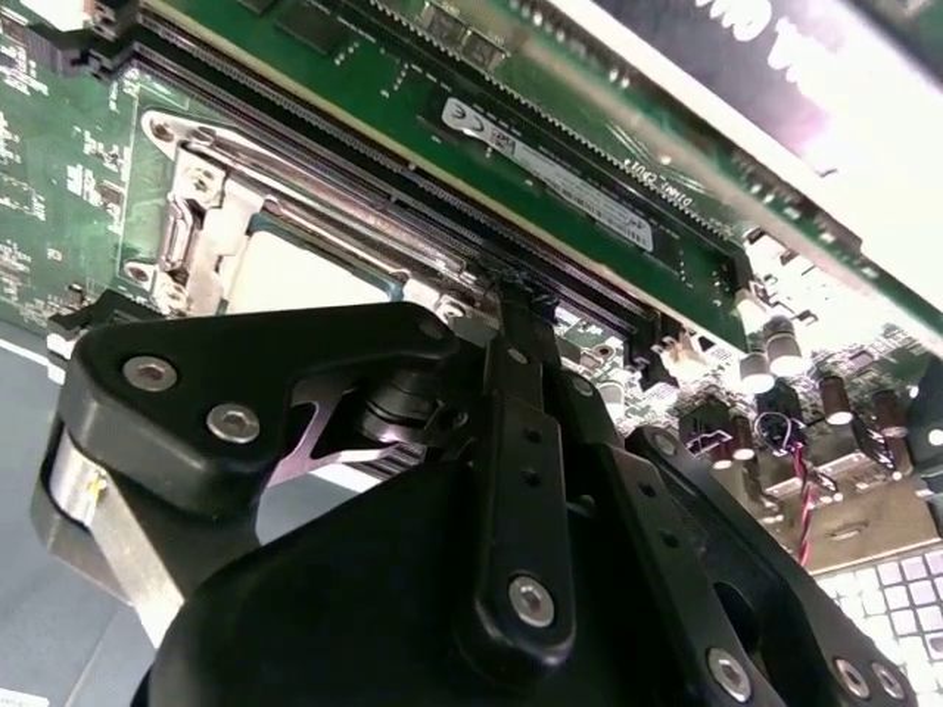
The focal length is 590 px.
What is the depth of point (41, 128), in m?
0.14
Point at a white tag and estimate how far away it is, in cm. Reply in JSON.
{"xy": [460, 117], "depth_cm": 10.2}
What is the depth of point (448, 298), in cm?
15.2
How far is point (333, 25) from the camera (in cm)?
9.9
